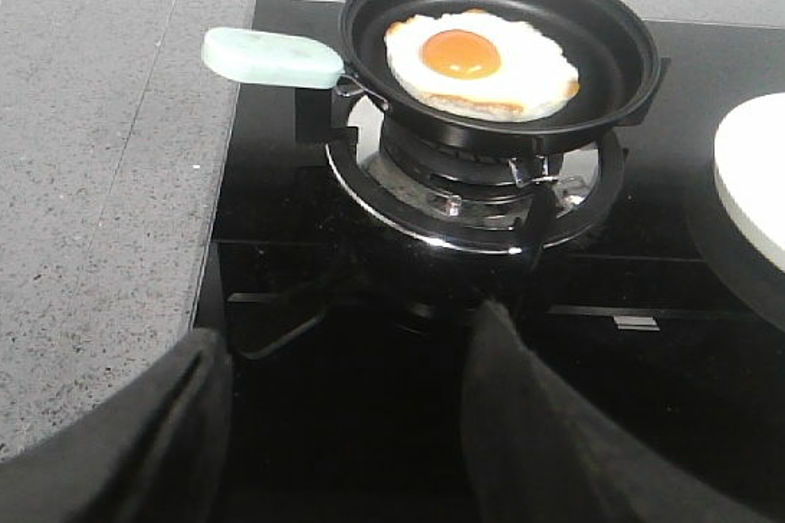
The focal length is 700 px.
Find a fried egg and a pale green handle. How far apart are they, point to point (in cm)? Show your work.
Fried egg: pixel (478, 65), depth ≈ 36.8 cm
Pale green handle: pixel (256, 58), depth ≈ 29.5 cm
Gap in the image plane ≈ 10.5 cm
Depth gap = 36.8 − 29.5 = 7.3 cm
Total distance = √(gap in the image plane² + depth gap²) = √(10.5² + 7.3²) = 12.8 cm
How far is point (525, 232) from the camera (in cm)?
37.2
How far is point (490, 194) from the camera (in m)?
0.386
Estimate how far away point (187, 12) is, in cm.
53.6
